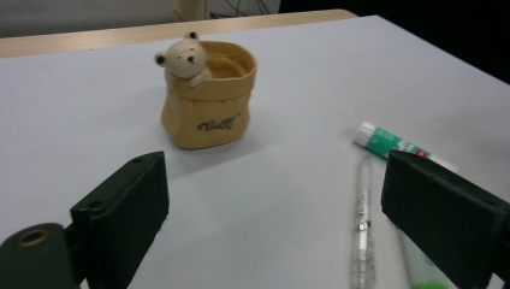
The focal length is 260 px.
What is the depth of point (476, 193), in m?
0.07
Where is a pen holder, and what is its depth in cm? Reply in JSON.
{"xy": [206, 112], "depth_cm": 21.7}
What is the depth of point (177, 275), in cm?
17.0
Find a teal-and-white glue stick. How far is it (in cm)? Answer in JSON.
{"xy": [374, 139], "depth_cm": 27.1}
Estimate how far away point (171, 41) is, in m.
0.38
